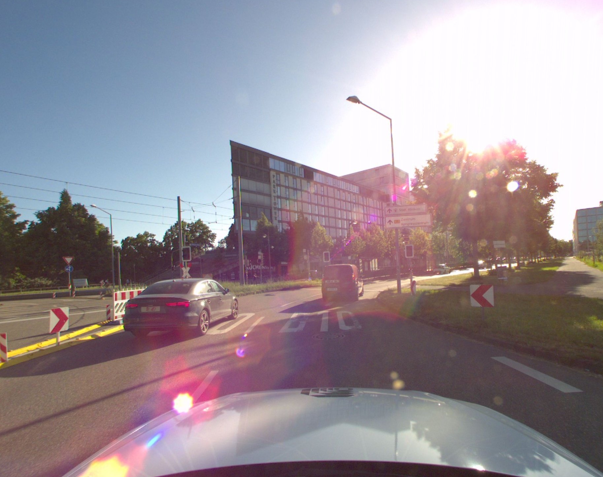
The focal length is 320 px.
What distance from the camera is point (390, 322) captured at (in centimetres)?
863

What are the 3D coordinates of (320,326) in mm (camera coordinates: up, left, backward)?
(-2368, -536, -8549)

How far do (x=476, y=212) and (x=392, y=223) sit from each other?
9266mm

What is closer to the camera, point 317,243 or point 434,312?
point 434,312

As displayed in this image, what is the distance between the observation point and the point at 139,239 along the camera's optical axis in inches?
3144

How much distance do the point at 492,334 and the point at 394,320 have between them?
3093mm

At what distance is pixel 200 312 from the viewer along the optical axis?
26.2ft

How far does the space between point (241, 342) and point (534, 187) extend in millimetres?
23631

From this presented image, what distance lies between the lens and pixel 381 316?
986 cm

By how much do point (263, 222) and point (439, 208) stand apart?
3513 centimetres

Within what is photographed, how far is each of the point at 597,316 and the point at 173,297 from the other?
10.2m

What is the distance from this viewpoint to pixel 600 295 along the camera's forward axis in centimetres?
1198

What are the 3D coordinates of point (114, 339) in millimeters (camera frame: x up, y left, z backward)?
(-2472, 4564, -8013)

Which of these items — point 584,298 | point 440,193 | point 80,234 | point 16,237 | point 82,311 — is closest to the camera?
point 584,298

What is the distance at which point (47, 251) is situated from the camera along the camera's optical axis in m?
38.9

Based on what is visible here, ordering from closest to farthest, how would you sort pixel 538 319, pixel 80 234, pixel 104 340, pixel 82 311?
1. pixel 538 319
2. pixel 104 340
3. pixel 82 311
4. pixel 80 234

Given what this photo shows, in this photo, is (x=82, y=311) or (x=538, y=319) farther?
(x=82, y=311)

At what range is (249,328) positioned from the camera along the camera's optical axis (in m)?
8.66

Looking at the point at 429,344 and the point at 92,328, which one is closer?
the point at 429,344

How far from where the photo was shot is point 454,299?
41.0 ft

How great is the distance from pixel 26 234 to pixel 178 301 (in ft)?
142

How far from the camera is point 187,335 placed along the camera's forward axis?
290 inches

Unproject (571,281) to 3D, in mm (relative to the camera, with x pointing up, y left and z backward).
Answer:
(-2666, -17211, -19037)
